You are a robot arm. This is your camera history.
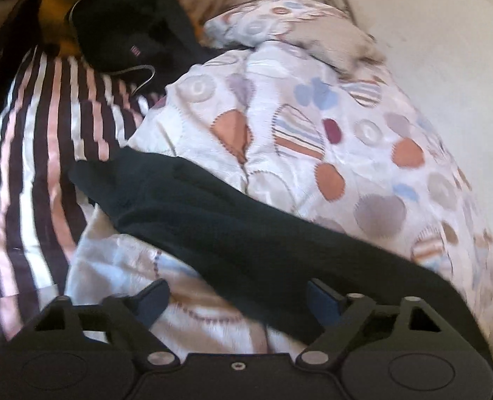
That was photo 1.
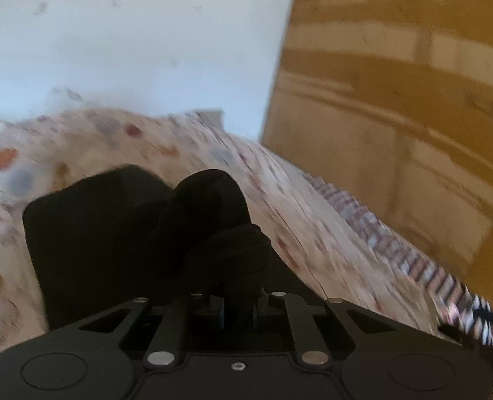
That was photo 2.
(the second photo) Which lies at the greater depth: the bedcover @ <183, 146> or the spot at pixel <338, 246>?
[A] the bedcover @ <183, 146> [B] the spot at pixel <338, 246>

A

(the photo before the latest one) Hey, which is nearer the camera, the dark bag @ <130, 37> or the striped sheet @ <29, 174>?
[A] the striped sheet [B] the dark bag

A

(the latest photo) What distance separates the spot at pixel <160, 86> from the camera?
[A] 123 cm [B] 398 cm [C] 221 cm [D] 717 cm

A

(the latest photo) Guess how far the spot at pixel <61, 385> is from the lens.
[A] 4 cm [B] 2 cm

A

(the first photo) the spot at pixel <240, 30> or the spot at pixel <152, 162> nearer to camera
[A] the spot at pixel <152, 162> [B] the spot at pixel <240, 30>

A

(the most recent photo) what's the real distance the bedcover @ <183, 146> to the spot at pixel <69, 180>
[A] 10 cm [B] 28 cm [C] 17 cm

B

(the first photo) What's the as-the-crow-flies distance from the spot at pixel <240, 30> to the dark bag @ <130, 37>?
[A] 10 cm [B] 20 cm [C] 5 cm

B

